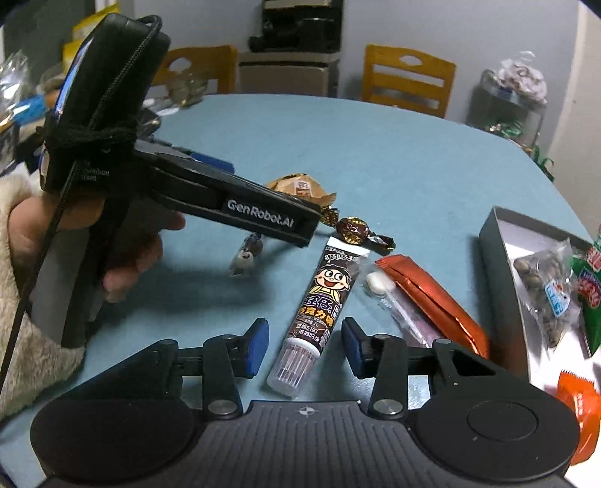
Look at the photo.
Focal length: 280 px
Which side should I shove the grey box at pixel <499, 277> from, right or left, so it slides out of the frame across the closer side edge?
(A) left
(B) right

A

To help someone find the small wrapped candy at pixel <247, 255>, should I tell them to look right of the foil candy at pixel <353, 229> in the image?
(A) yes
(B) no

B

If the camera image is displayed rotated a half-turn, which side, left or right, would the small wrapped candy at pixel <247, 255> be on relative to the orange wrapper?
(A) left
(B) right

B

